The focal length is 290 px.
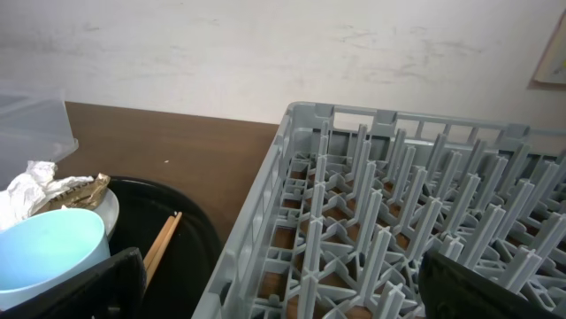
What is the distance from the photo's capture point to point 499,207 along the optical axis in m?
0.253

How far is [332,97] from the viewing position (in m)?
0.591

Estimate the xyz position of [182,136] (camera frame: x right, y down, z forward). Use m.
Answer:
(-0.193, -0.045, 0.566)

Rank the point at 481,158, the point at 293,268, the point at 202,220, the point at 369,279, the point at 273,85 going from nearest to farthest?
the point at 369,279 → the point at 293,268 → the point at 202,220 → the point at 481,158 → the point at 273,85

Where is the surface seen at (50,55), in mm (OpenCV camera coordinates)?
(-525, -236, 650)

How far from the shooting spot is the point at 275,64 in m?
0.578

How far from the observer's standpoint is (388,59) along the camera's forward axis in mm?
540

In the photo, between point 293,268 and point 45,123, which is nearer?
point 293,268

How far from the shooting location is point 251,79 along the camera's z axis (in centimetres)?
60.0

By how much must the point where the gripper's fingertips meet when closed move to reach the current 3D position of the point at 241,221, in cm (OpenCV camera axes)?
(-2.8, 1.2, 11.8)

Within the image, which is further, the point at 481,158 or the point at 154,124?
the point at 154,124

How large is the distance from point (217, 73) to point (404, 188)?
16.89 inches

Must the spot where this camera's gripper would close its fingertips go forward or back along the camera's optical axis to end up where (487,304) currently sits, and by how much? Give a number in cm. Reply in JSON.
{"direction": "back", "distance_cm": 3.0}

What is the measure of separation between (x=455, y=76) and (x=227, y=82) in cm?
44.7

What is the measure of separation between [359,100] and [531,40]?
0.298 metres

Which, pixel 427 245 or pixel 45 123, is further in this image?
pixel 45 123

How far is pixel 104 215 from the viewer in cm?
34.3

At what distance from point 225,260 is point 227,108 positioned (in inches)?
19.61

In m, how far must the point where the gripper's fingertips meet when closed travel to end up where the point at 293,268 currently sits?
0.199

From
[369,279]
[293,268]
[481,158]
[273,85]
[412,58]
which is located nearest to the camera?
[369,279]

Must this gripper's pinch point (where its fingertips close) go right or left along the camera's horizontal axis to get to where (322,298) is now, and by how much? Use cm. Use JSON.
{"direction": "right", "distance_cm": 3.7}

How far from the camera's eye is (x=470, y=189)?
314mm

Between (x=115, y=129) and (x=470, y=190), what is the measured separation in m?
0.608

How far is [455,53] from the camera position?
516 millimetres

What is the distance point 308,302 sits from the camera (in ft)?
0.626

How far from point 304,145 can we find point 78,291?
0.424 m

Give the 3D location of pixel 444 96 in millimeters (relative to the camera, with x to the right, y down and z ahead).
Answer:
(318, -121, 553)
